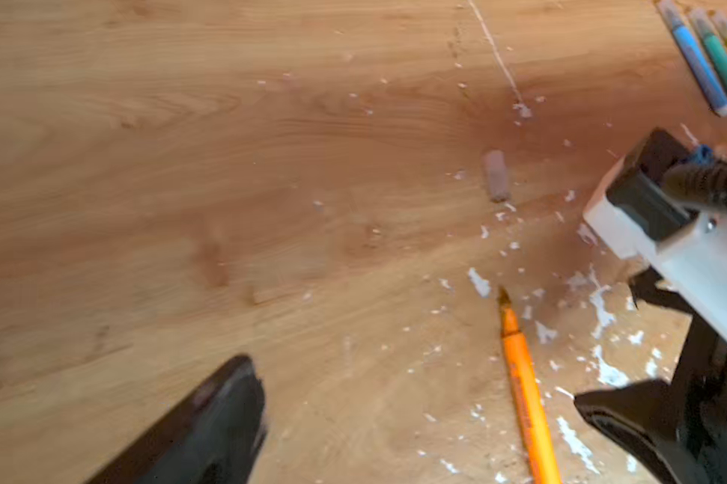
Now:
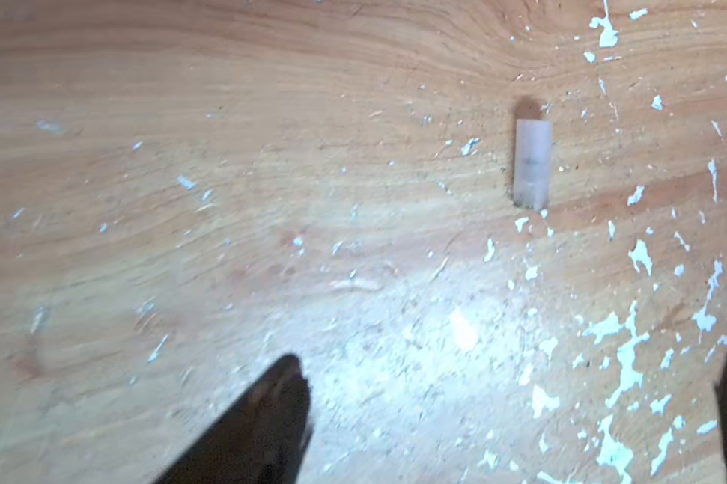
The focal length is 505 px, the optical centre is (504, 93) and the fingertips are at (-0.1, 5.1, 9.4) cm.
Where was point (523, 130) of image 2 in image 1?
[487, 159]
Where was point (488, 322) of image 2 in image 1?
[493, 273]
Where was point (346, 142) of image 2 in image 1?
[392, 177]
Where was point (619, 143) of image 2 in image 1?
[549, 166]
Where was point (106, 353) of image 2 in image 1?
[285, 294]
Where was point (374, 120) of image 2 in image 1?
[405, 165]
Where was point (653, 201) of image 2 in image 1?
[582, 197]
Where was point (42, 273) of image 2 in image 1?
[257, 250]
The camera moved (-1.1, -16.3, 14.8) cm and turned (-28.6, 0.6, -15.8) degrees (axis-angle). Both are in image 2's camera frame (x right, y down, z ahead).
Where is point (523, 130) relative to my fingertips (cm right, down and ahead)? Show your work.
Same point in image 1: (487, 159)
Lens distortion: small
Without the rotation = (487, 159) rotated by (28.6, -0.6, 15.8) degrees = (499, -108)
Shift in y = -108 - 130 = -238 px
Pixels from centre = -108 - 93 = -201 px
Depth = (focal length * move down - pixels from centre * move ahead) / shift = (505 * (-16.3) - (-201) * 14.8) / (-238) = (-8231.5 - (-2974.8)) / (-238) = -5256.7 / (-238) = 22.1 cm
Right of the camera = (x - centre x) * depth / focal length = (523 - 504) * 22.1 / 505 = 0.8 cm
Down from the camera = (y - centre y) * depth / focal length = (130 - 93) * 22.1 / 505 = 1.6 cm
Offset = (right, down, depth) - fingertips = (0.8, 1.6, 22.1) - (-0.1, 5.1, 9.4) = (0.9, -3.5, 12.7) cm
Would the fingertips close on that exact spot? no
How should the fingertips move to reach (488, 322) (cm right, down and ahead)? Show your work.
Same point in image 1: (493, 273)
Lens distortion: small
Without the rotation = (493, 273) rotated by (28.6, -0.6, 15.8) degrees = (476, 6)
Shift in y = 6 - 322 = -316 px
Pixels from centre = 6 - 93 = -87 px
Depth = (focal length * move down - pixels from centre * move ahead) / shift = (505 * (-16.3) - (-87) * 14.8) / (-316) = (-8231.5 - (-1287.6)) / (-316) = -6943.9 / (-316) = 22.0 cm
Right of the camera ≈ -0.7 cm
Down from the camera ≈ 9.3 cm
Offset = (right, down, depth) - fingertips = (-0.7, 9.3, 22.0) - (-0.1, 5.1, 9.4) = (-0.6, 4.2, 12.6) cm
Would the fingertips close on that exact spot? no
